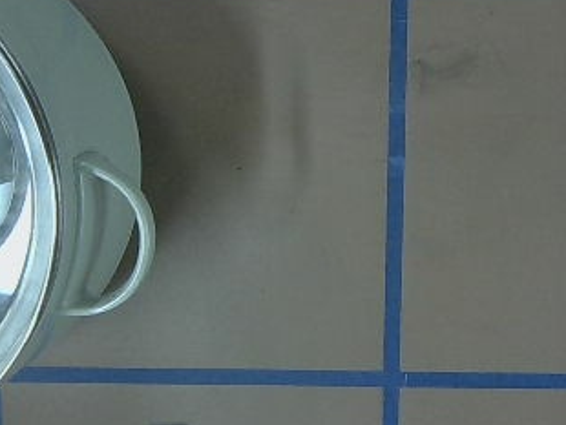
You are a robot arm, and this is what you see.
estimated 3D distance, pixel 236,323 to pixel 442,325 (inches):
5
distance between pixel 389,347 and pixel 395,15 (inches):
8
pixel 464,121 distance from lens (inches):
19
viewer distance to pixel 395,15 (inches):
19
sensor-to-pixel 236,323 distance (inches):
21
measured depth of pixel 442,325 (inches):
20
